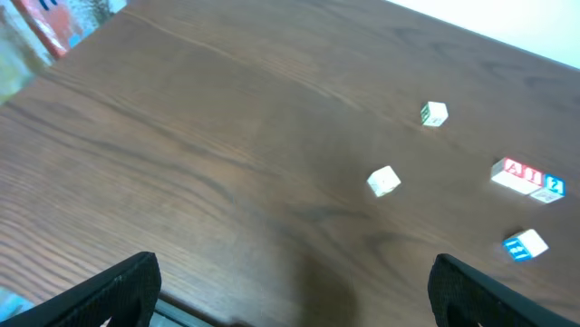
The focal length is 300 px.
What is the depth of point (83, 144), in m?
0.426
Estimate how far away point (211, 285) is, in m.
0.356
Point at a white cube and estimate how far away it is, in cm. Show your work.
Location: (383, 181)
Opposite edges: (372, 188), (394, 173)
Size in pixels = √((394 − 372)² + (188 − 173)²) = 27 px
Real size ≈ 3.7 cm
Depth = focal length × real size / size in pixels = 300 × 3.7 / 27 = 41.1 cm
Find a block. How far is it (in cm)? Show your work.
Location: (524, 245)
Opposite edges: (510, 254), (539, 237)
Size in pixels = √((539 − 510)² + (254 − 237)²) = 34 px
Real size ≈ 4.4 cm
Depth = focal length × real size / size in pixels = 300 × 4.4 / 34 = 38.8 cm
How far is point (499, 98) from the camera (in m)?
0.567
